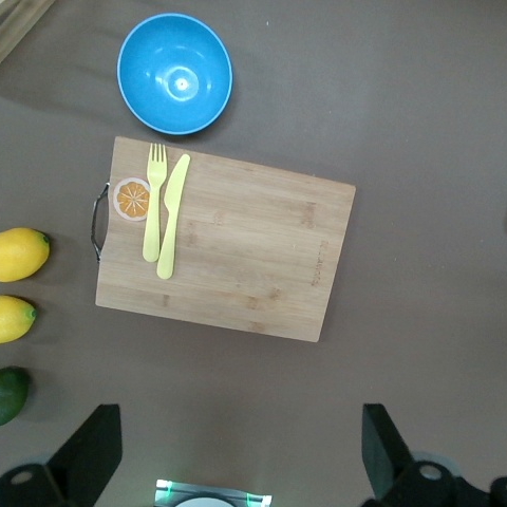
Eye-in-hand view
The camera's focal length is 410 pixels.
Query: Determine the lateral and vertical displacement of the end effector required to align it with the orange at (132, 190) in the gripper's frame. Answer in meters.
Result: 0.173 left, then 0.118 up
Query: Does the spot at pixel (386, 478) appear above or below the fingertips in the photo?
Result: Below
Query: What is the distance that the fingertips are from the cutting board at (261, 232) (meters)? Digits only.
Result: 0.424
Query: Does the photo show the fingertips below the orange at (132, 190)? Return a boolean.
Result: True
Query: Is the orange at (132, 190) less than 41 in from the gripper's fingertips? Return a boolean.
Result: True
